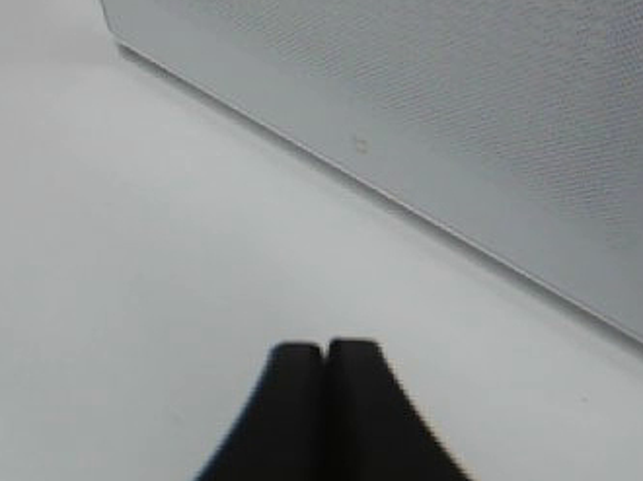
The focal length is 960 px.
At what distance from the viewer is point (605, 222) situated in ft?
1.197

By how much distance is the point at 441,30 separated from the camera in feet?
1.159

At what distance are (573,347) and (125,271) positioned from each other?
0.202 metres

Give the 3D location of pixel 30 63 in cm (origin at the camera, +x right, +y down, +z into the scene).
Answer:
(-16.4, -10.0, 53.6)

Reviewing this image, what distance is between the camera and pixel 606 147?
1.105 feet

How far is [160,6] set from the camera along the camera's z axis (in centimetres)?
48.0

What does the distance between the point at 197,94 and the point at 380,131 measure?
5.34 inches

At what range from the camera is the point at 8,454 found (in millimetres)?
393

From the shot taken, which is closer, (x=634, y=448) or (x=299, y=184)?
(x=634, y=448)

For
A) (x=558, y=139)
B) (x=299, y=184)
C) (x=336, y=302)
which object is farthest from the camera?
(x=299, y=184)

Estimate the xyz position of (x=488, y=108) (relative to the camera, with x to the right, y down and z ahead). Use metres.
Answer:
(0.064, -0.051, 0.365)

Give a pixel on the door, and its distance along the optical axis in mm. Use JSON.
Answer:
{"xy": [480, 8], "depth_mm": 333}

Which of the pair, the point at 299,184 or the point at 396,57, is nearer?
the point at 396,57

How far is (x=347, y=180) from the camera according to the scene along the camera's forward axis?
47.6 cm

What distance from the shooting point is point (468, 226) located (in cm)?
42.9

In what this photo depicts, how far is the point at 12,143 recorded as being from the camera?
499 millimetres

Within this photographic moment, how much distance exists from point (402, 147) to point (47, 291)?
0.173m

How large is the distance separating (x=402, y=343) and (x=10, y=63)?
280mm
